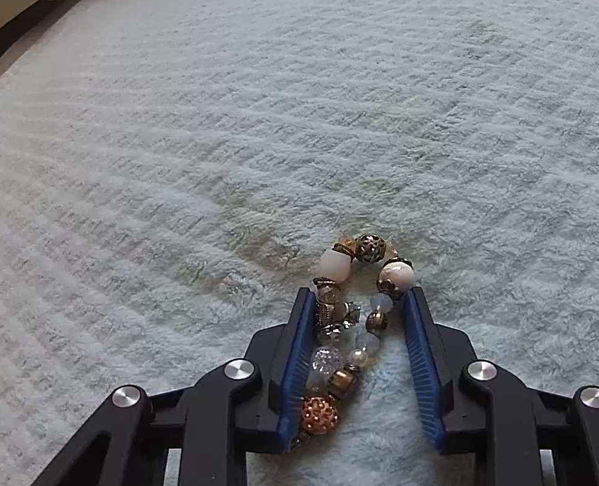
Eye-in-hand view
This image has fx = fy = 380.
### What's the depth to the spot at 359,458?
0.091 metres

### Camera distance of the spot at 404,448?
0.089 metres

### The spot at 77,219 closer than 0.12 metres to the lens? (Y/N)
N

### please estimate depth for the spot at 266,173
0.155 metres

### What's the camera depth reading for the spot at 544,422?
0.060 metres

